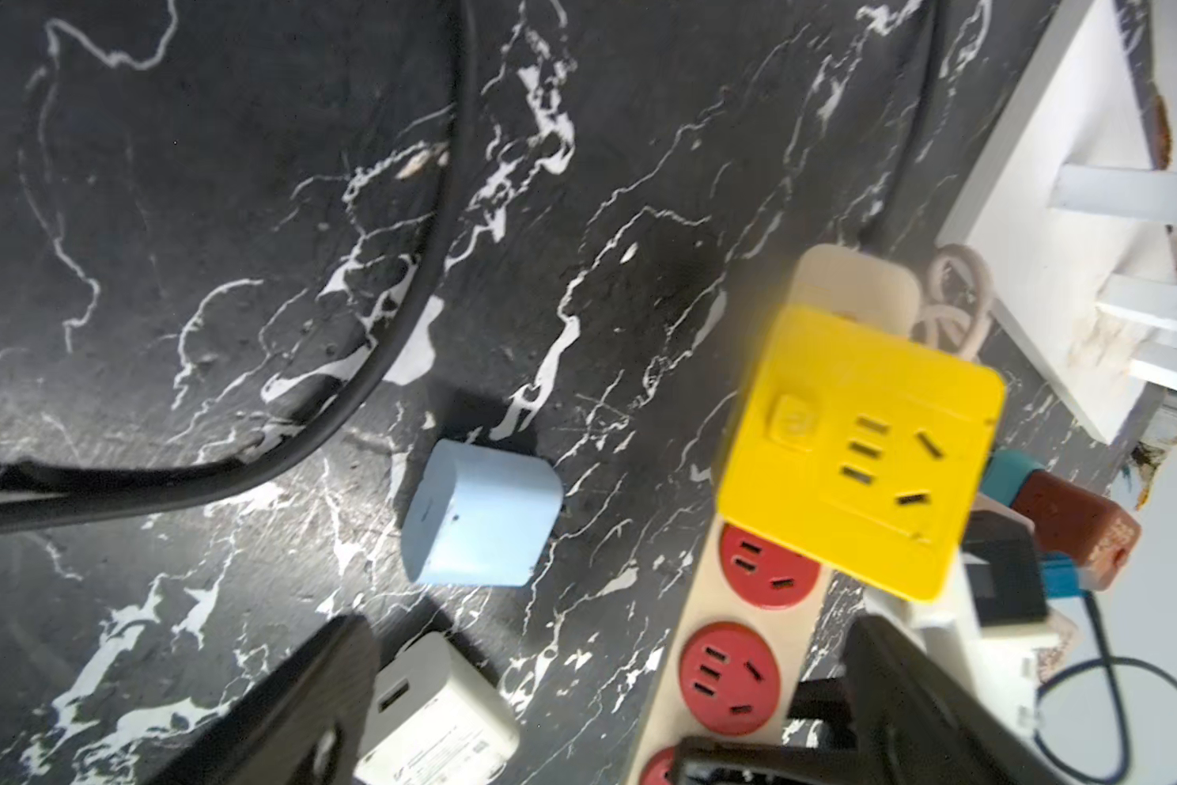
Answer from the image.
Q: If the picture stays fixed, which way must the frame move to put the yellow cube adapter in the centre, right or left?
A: right
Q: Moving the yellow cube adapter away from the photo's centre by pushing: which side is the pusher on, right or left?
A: left
